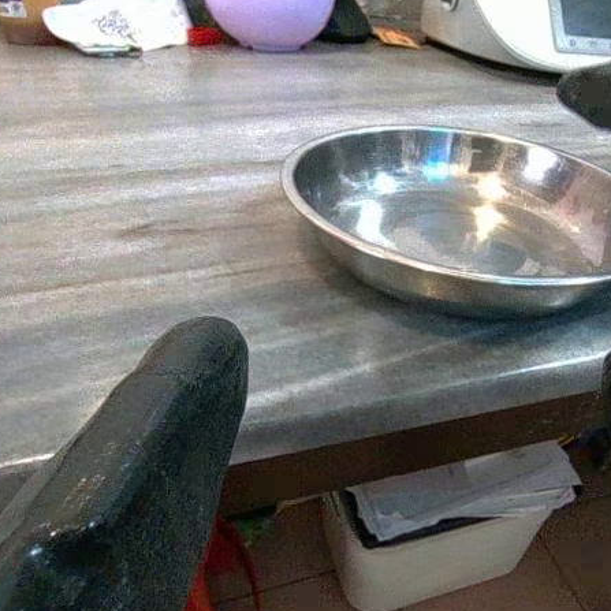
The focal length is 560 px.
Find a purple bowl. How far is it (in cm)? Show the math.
Position in the image: (269, 22)
Opposite edges: (218, 23), (326, 23)
Apparent span = 326 - 218 = 108 px
True span: about 10.7 cm
Depth = focal length * true span / apparent span = 560 * 10.7 / 108 = 55.5 cm
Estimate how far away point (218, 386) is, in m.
0.081
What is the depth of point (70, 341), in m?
0.176
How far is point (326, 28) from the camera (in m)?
0.627
